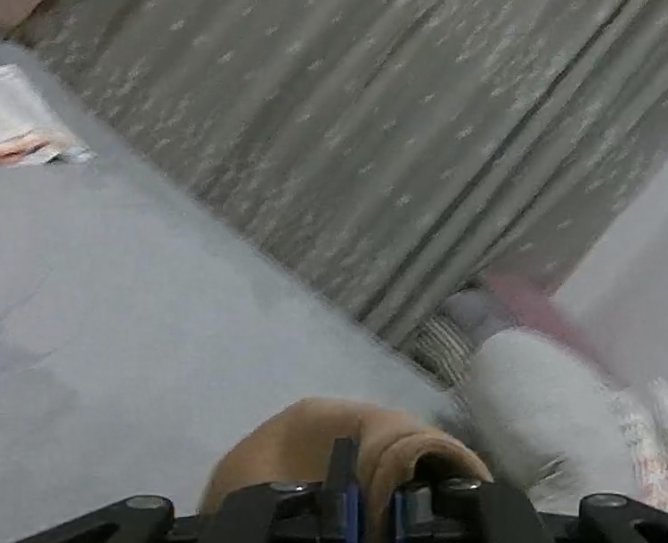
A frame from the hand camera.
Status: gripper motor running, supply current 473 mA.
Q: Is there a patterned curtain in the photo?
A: Yes, there is.
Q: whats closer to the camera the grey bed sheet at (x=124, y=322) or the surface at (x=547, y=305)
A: That's the grey bed sheet at (x=124, y=322).
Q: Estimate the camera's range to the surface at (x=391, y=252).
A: Approximately 2.67 m.
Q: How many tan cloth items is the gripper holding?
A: Just one.
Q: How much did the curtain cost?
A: The photo can't show what the curtain cost.
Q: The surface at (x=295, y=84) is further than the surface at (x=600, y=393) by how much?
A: That's about 1.27 m.
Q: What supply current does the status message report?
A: The status message reports a supply current of 473 mA.
